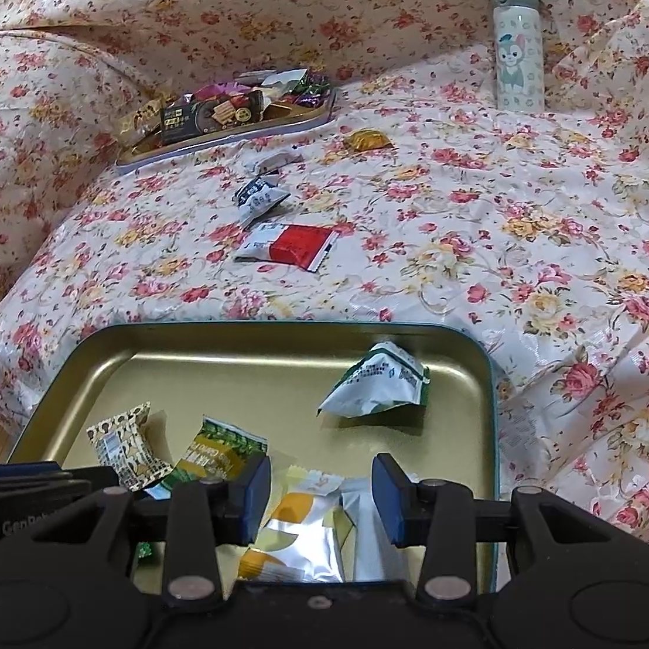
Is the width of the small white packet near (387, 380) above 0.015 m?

Yes.

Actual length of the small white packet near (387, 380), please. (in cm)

Maybe 5.8 cm.

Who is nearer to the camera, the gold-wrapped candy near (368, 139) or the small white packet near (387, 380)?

The small white packet is nearer the lens.

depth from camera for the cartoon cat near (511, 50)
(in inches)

Depth: 16.5 in.

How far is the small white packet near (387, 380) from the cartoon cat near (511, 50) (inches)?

Roughly 19.1 in in a straight line.

